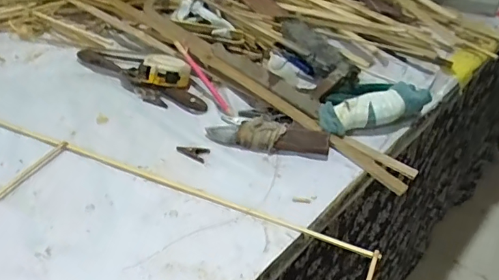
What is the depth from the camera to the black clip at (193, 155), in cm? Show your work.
Edges: (176, 147), (204, 161)
Real size across the line of sight ≈ 3.7 cm
Size in the image = √((204 − 176)² + (161 − 147)²) = 31 px
Focal length ≈ 480 px
Distance = focal length × real size ÷ size in the image = 480 × 3.7 ÷ 31 = 57.3 cm
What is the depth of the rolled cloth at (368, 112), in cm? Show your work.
Edges: (318, 123), (431, 93)
Real size across the line of sight ≈ 14.8 cm
Size in the image = √((431 − 318)² + (123 − 93)²) = 117 px
Distance = focal length × real size ÷ size in the image = 480 × 14.8 ÷ 117 = 60.7 cm
